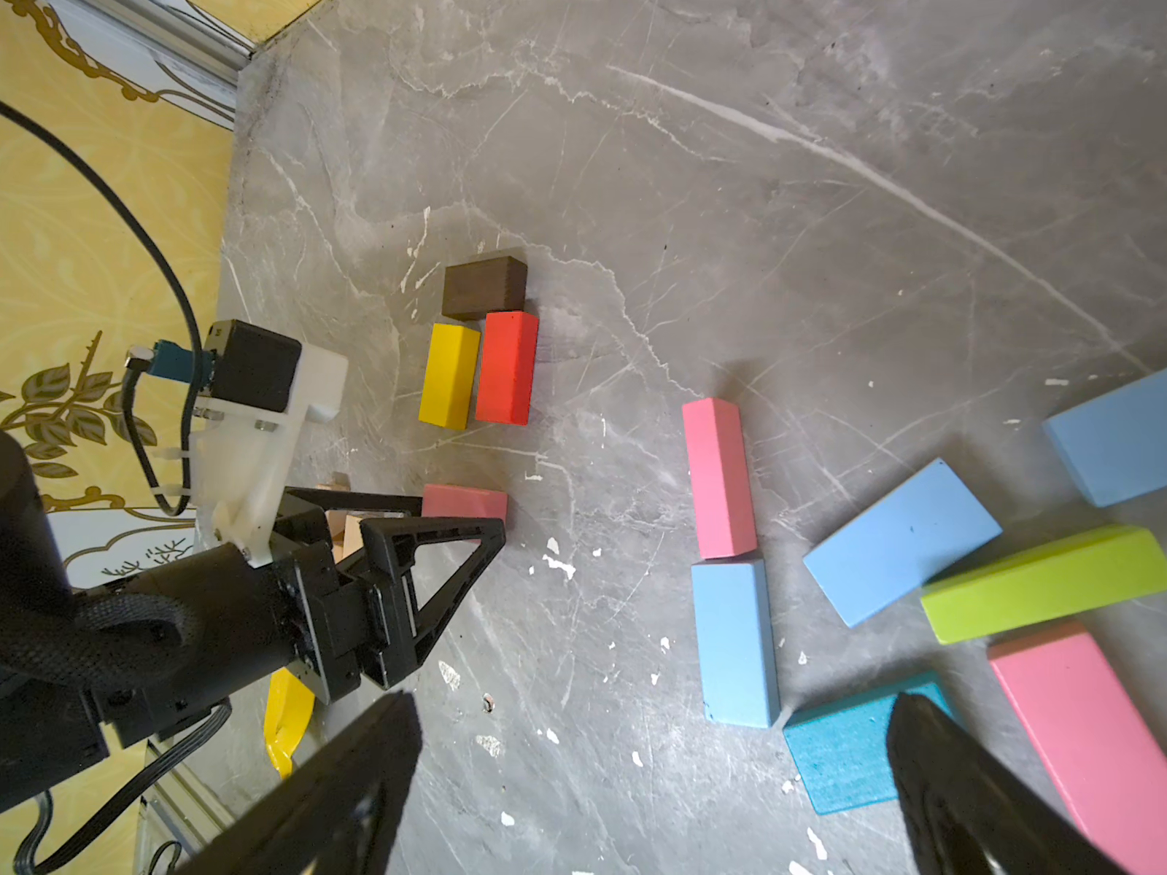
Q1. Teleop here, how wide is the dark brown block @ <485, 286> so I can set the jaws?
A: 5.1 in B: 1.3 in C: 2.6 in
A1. B

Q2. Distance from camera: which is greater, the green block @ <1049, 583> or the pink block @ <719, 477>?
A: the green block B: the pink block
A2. B

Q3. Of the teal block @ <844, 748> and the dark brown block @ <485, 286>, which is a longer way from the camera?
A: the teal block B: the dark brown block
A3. B

